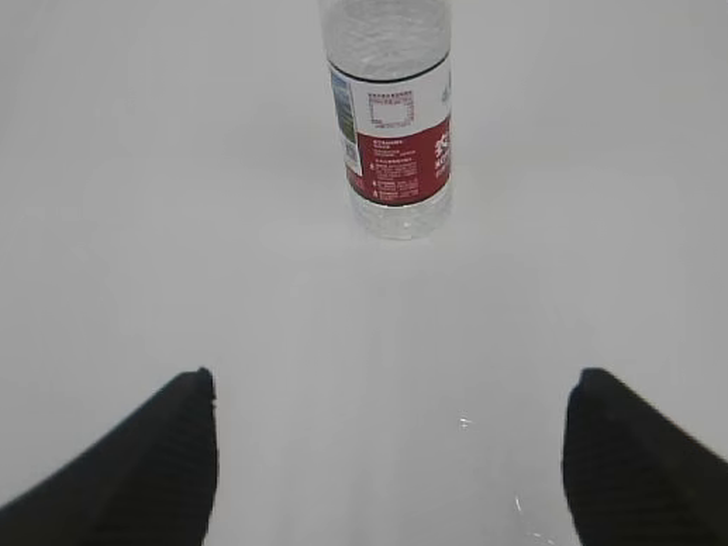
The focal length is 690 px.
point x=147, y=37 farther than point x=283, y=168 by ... 10 cm
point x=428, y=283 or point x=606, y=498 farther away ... Point x=428, y=283
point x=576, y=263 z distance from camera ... 40 cm
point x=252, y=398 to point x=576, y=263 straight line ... 20 cm
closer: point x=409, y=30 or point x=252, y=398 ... Point x=409, y=30
